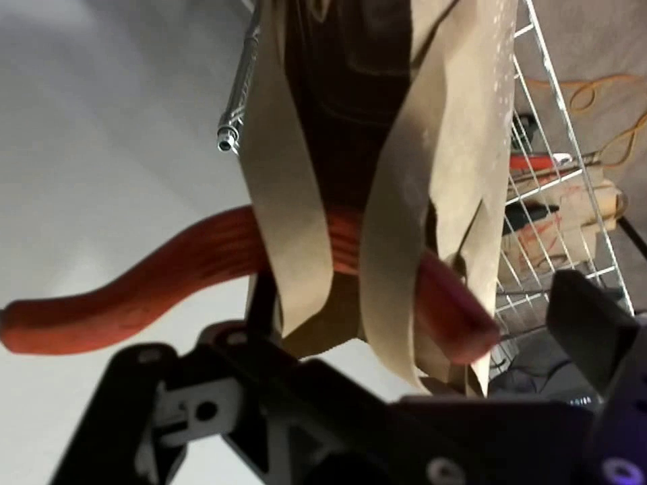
Operator: Point (579, 416) and point (289, 300): which of them is farther from the lens?
[A] point (289, 300)
[B] point (579, 416)
Robot: A
Operator: Which is farther out, point (571, 56) or point (85, 215)?
[A] point (571, 56)
[B] point (85, 215)
Robot: A
Operator: distance from point (5, 401) to point (559, 447)?
[A] 4.5 inches
[B] 18.6 inches
[C] 9.2 inches
Robot: B
Operator: Range to point (533, 430)?
[A] 3.5 inches
[B] 6.2 inches
Robot: A
Operator: Is point (5, 401) nearer to the point the photo was taken from than point (559, 447)?
[A] No
[B] Yes
Robot: A
Operator: How far does point (571, 56) sit from point (533, 430)?
[A] 131.4 inches
[B] 72.2 inches
Robot: B
